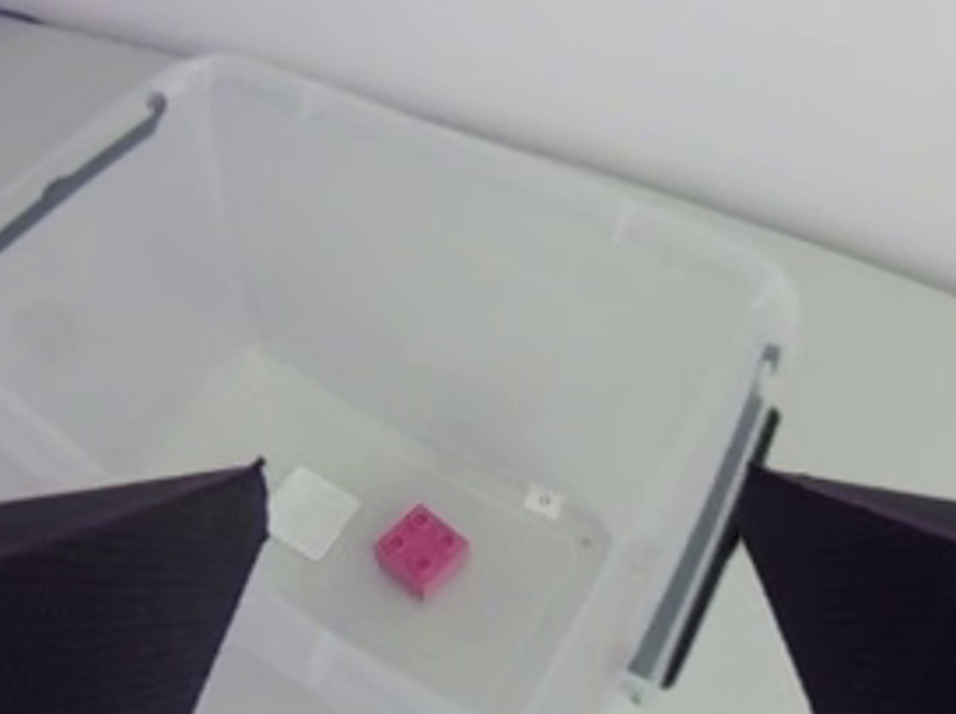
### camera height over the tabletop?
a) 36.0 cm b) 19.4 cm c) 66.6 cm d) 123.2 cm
a) 36.0 cm

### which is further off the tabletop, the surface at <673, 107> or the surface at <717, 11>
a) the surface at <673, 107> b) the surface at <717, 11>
b) the surface at <717, 11>

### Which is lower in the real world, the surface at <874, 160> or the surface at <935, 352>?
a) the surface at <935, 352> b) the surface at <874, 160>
a) the surface at <935, 352>

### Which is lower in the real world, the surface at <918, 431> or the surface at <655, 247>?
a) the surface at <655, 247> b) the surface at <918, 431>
b) the surface at <918, 431>

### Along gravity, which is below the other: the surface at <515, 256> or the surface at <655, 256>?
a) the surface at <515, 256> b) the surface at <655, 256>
a) the surface at <515, 256>

